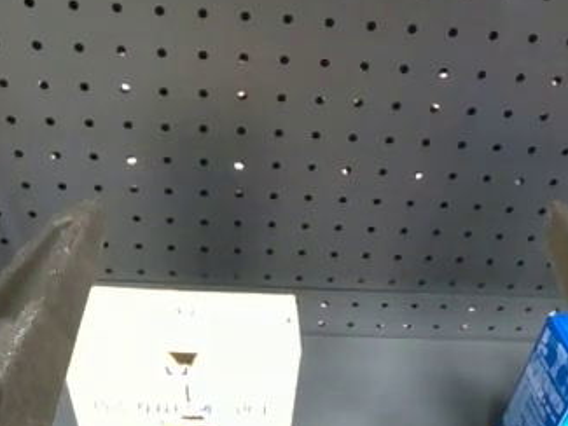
- the camera and the surface at (401, 208) less than 30 centimeters apart? Yes or no?
- no
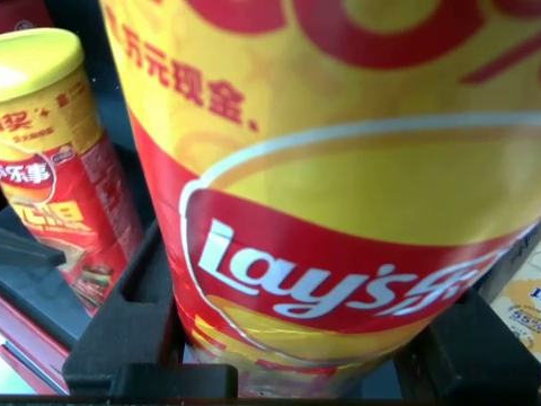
- the camera and the surface at (106, 230) less than 60 centimeters apart? Yes or no?
- yes
